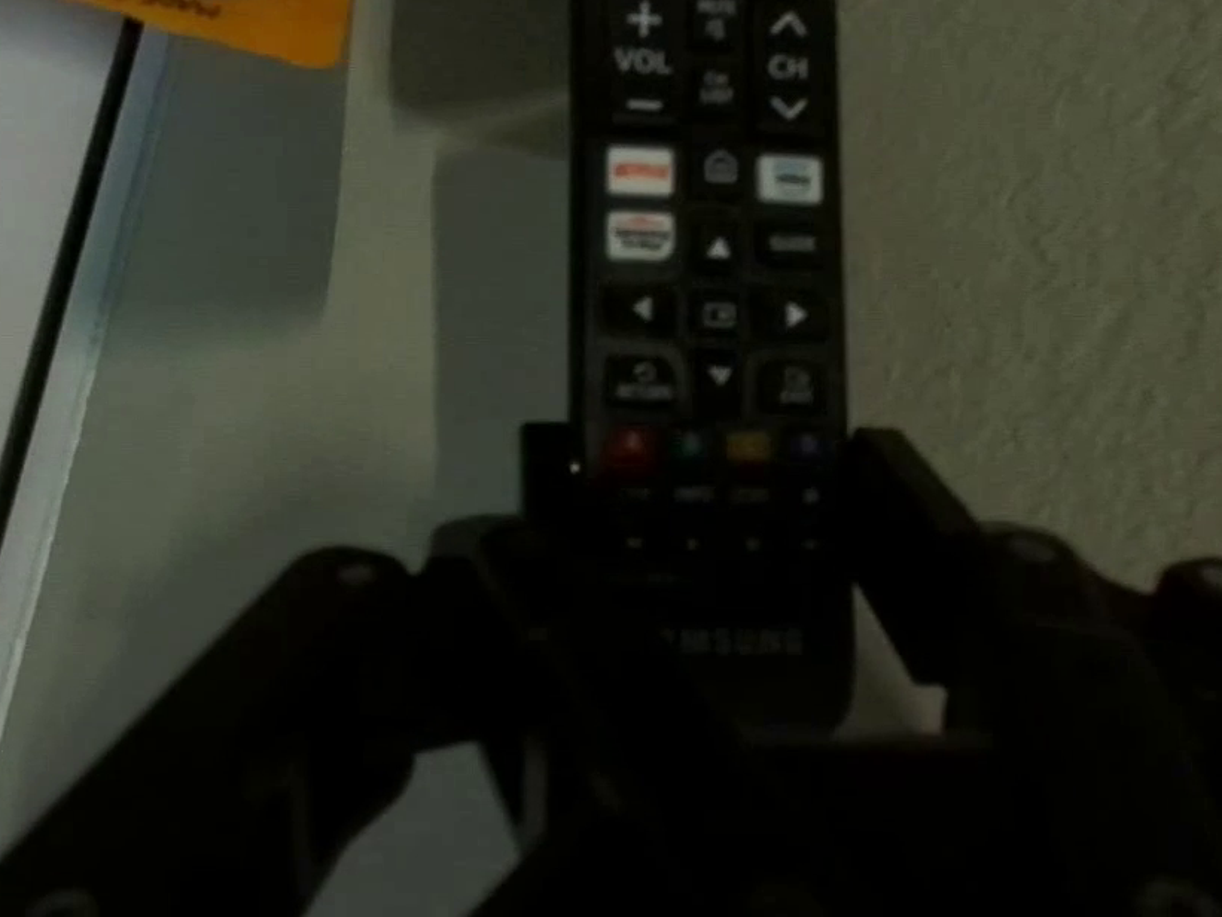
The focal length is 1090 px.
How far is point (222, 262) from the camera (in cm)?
56.4
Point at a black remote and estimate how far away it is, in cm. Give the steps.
Location: (710, 304)
Endpoints: (573, 250), (840, 250)
Size in pixels = 840 - 573 = 267 px
Real size ≈ 4.1 cm
Depth = focal length · real size / size in pixels = 1090 · 4.1 / 267 = 16.7 cm
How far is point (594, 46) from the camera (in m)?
0.17
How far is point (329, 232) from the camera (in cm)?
47.9
